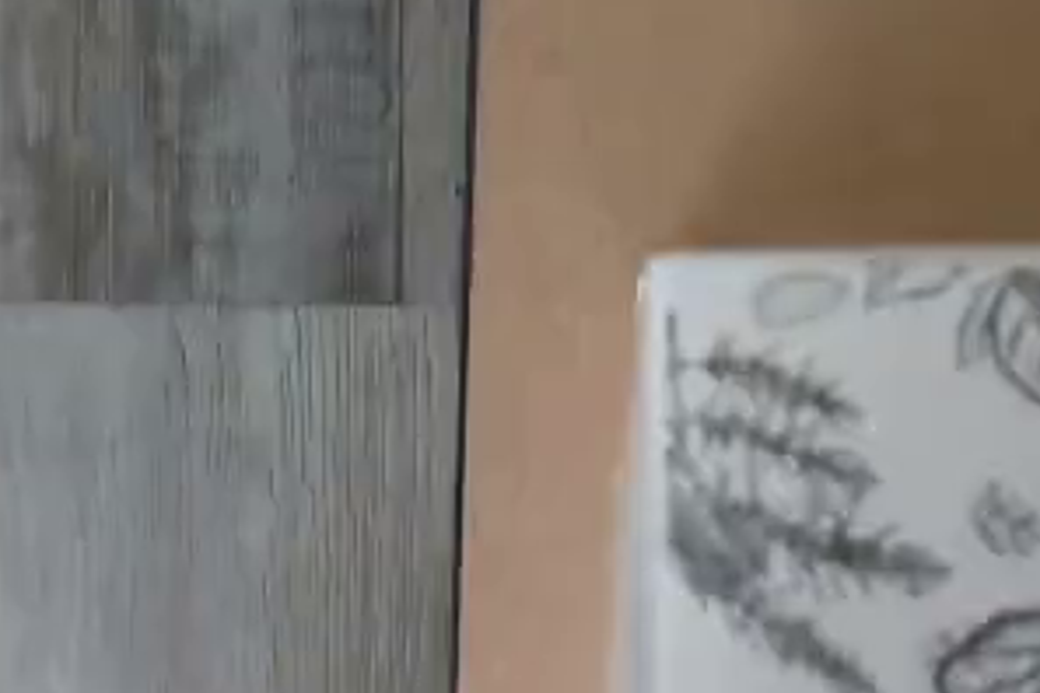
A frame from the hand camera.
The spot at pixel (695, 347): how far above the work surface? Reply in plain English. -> Its height is 18.2 centimeters.
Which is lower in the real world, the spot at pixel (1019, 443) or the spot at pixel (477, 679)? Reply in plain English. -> The spot at pixel (477, 679) is lower.
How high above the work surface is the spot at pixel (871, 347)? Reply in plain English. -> Its height is 18.4 centimeters.
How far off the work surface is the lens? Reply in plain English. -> The camera is at 30.7 centimeters.
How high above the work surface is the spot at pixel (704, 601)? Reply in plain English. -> It's 18.3 centimeters up.
